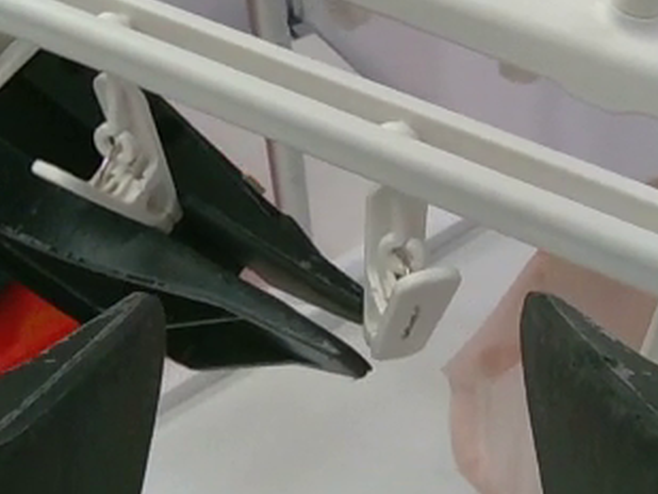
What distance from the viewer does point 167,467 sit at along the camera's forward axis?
580mm

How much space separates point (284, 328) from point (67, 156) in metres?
0.078

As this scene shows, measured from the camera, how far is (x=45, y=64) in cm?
23.1

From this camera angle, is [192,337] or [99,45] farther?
[192,337]

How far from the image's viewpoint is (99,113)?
9.21 inches

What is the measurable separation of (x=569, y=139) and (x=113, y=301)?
460 mm

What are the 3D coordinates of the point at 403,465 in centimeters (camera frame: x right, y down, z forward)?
(5.0, 14.6, 56.6)

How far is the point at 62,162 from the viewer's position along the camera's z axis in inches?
9.26

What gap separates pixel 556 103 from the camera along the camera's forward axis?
622 mm

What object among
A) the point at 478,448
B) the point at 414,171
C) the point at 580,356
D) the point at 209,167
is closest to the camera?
the point at 580,356

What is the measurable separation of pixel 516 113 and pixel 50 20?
542 mm

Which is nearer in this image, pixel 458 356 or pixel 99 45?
pixel 99 45

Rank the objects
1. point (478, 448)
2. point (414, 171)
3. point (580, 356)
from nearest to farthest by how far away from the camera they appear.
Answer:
point (580, 356) → point (414, 171) → point (478, 448)

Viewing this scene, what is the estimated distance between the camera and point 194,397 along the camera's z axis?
2.031 feet

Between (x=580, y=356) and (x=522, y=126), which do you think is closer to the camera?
(x=580, y=356)

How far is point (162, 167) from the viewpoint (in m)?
0.228

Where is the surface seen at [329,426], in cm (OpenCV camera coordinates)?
(0.0, 12.5, 59.2)

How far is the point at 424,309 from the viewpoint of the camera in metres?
0.215

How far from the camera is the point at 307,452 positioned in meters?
0.579

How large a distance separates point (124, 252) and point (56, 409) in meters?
0.136

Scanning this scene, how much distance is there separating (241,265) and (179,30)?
75 mm

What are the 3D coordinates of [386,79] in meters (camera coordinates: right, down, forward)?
(0.060, -0.175, 0.862)

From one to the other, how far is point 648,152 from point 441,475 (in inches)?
10.14
